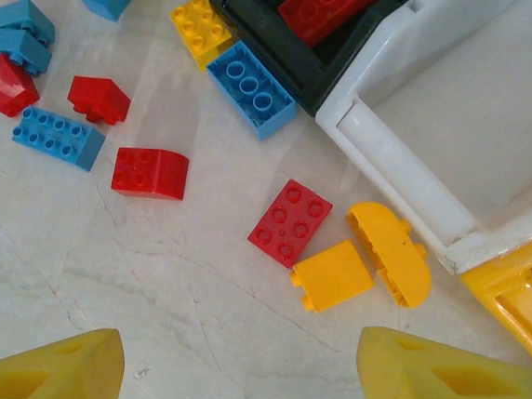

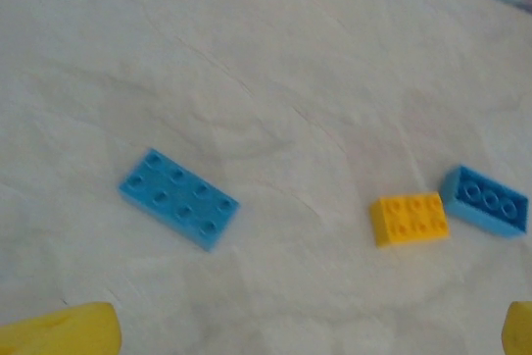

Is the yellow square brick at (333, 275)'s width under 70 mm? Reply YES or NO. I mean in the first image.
YES
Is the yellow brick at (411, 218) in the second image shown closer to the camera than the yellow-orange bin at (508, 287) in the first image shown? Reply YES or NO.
NO
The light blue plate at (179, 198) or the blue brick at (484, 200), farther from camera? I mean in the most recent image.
the blue brick
